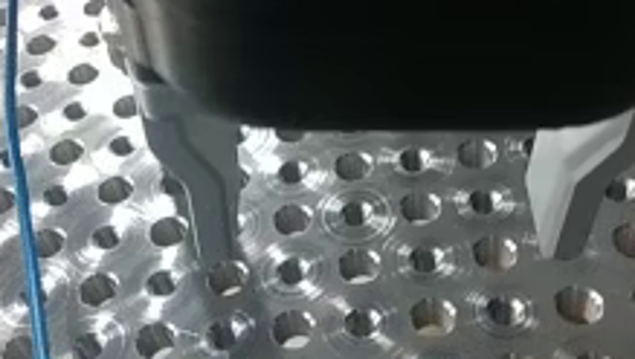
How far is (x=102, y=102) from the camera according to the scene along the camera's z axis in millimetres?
229

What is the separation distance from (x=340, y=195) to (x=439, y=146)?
0.085ft

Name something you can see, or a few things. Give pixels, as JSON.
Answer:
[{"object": "cable", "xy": [24, 195]}]

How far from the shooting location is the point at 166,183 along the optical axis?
8.24 inches

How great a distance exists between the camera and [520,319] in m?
0.172

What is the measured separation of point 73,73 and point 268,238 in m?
0.082

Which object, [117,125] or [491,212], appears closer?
[491,212]

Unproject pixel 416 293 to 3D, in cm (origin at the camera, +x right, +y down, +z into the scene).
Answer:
(2.0, 2.3, 17.9)

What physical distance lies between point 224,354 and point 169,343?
0.042 feet

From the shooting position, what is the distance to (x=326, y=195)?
0.199m

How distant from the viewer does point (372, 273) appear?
7.43 inches

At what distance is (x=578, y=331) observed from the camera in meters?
0.168

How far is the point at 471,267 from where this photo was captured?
0.181 m

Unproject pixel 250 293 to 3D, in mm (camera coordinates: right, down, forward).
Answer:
(-14, 24, 185)

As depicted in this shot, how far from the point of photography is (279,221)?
0.644 feet

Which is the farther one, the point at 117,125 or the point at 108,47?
the point at 108,47

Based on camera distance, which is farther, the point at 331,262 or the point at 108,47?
the point at 108,47
